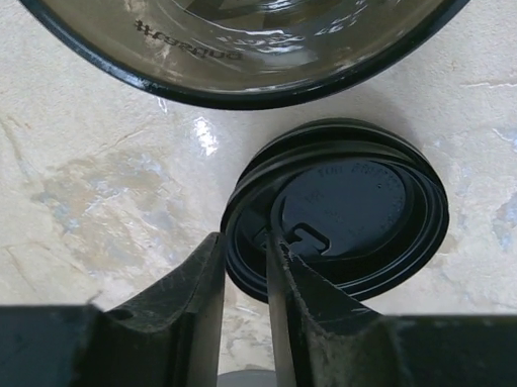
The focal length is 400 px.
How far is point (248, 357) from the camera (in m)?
0.27
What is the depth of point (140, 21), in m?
0.08
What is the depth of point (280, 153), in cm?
16.1
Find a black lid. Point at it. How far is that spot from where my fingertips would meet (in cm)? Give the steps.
Where the fingertips would meet: at (245, 241), depth ~ 14.9 cm
Black lid: at (352, 196), depth ~ 17.1 cm
Forward = object depth - fingertip depth = 17.1 - 14.9 = 2.2 cm
Right of the fingertips ~ 4.6 cm
Down from the fingertips ~ -1.6 cm
Distance = sqrt(forward**2 + right**2 + down**2) = sqrt(2.2**2 + 4.6**2 + (-1.6)**2) = 5.3 cm
